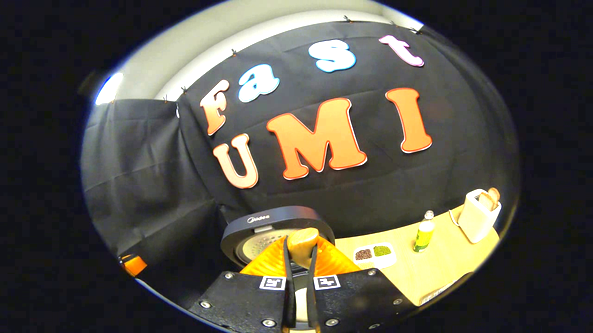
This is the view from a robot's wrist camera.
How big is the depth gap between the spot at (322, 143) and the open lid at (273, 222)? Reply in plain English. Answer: 38.6 centimetres, approximately.
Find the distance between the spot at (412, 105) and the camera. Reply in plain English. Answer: Roughly 43.3 centimetres from the viewpoint.
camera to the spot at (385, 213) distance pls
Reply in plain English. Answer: About 59.0 centimetres.
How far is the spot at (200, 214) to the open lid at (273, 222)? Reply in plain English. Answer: About 89.5 centimetres, straight-line.
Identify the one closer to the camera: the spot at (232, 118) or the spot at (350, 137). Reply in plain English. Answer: That's the spot at (350, 137).
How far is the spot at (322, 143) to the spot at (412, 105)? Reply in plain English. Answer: My estimate is 46.6 centimetres.
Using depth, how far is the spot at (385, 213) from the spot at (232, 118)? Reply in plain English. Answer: 97.4 centimetres
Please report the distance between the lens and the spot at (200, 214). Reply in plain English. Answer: Roughly 80.9 centimetres from the viewpoint.
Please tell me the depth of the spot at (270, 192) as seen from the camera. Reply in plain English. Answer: About 76.3 centimetres.
